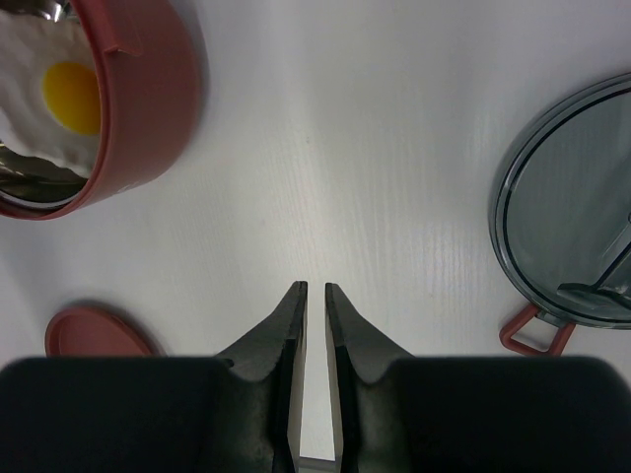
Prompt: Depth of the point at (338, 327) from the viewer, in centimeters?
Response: 9.8

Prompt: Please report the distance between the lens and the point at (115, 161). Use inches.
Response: 7.5

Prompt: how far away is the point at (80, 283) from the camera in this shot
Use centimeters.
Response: 35.0

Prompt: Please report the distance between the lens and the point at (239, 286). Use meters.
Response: 0.304

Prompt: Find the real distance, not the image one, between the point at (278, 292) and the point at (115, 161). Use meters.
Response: 0.149

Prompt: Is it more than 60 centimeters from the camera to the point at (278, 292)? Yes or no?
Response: no

